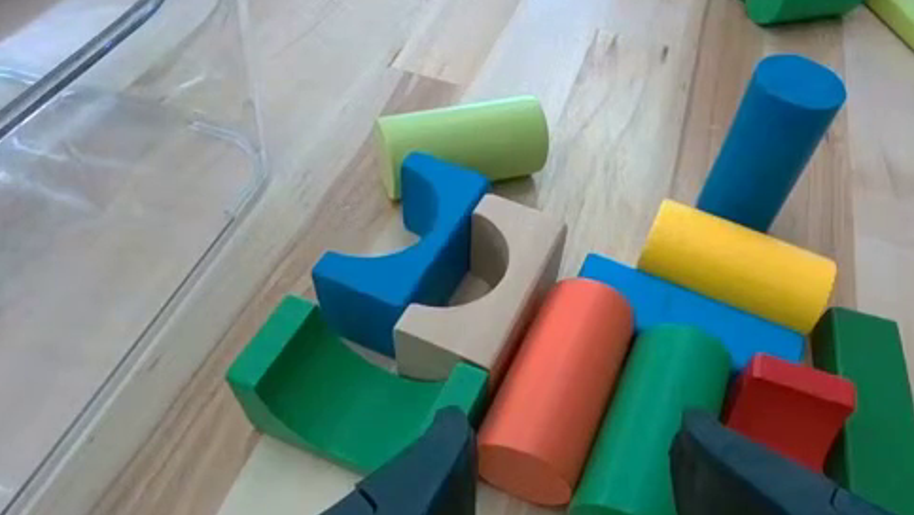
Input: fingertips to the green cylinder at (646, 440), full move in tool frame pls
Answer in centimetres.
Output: 2.2cm to the right; 2.1cm down; 3.8cm forward
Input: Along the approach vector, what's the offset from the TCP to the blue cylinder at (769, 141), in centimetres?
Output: Around 11.1cm
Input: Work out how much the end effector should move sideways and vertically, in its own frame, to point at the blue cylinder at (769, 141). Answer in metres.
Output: 0.072m to the right; 0.047m up
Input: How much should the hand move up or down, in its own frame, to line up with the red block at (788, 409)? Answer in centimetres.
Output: 2.1cm down
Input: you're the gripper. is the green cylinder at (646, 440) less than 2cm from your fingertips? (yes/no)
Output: No
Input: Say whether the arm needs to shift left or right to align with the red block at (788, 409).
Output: Right
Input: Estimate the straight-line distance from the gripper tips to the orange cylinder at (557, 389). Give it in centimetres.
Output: Around 4.7cm
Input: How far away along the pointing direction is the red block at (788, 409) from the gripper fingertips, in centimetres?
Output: Around 5.3cm
